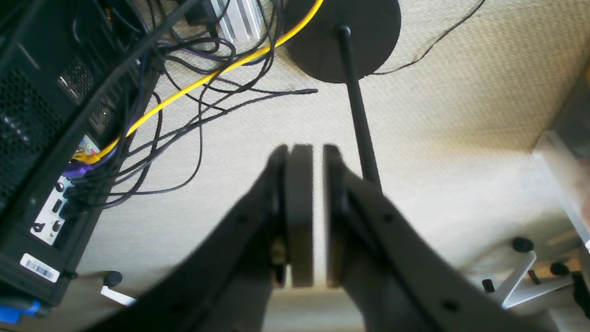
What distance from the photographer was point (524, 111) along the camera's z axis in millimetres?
807

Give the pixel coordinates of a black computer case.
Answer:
(2, 137)

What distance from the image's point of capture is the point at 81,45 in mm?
482

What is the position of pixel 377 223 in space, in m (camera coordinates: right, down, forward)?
(0.020, 0.014, 0.078)

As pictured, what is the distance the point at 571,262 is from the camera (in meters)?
1.44

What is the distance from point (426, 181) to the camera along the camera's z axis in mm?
1021

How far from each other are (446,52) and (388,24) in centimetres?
15.8

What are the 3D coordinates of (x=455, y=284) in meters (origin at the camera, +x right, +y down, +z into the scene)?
(0.030, 0.022, 0.060)

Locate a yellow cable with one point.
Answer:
(189, 89)

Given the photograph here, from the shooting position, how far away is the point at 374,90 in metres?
0.77

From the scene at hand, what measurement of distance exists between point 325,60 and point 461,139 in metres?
0.46

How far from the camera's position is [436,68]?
2.372ft

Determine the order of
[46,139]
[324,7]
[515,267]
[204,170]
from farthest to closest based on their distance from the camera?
[515,267] > [204,170] > [324,7] > [46,139]

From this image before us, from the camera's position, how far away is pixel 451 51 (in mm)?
692

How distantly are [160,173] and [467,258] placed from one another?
52.00 inches

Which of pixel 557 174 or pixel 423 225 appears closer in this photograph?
pixel 557 174

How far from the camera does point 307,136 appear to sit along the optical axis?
0.87 metres

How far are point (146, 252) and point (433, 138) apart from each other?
1.16 metres

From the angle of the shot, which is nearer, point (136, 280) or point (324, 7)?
point (324, 7)
